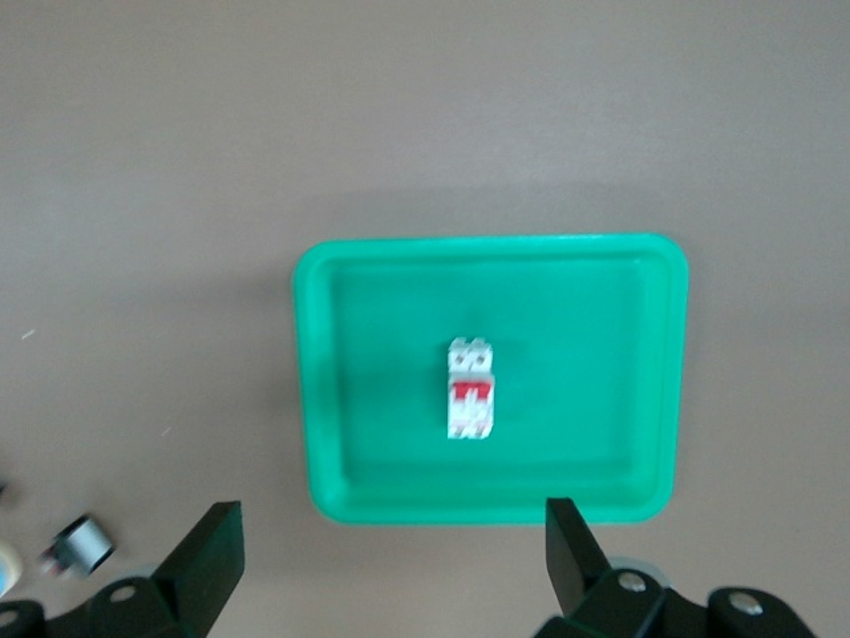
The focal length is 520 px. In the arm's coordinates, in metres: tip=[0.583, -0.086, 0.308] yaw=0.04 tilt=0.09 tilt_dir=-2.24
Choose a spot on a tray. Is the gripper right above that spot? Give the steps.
Tray: at (579, 313)
Where the gripper would land: (433, 324)
Error right in the image ~ 0.131 m
Error up in the image ~ 0.010 m
Image right, in the arm's axes = (cos(yaw), sin(yaw)) = (cos(0.04), sin(0.04)) = (0.999, 0.040)
Image up, in the arm's axes = (-sin(yaw), cos(yaw)) = (-0.040, 0.999)
Move = error right * image right + error up * image up = 0.131 * (0.999, 0.040) + 0.010 * (-0.040, 0.999) = (0.130, 0.015) m
New position = tip + move = (0.583, -0.086) + (0.130, 0.015) = (0.713, -0.071) m
Length of the move = sqrt(0.130**2 + 0.015**2) = 0.131 m
Lined up (within 0.02 m)? 0.131 >= 0.02, so no
